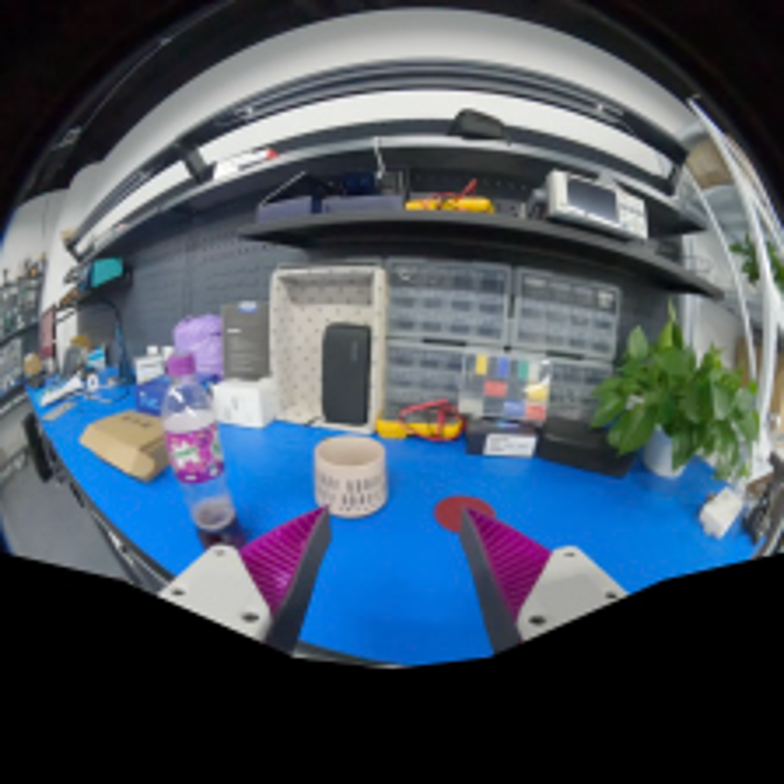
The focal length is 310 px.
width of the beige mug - 9.0 centimetres.
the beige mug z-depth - 35.8 centimetres.
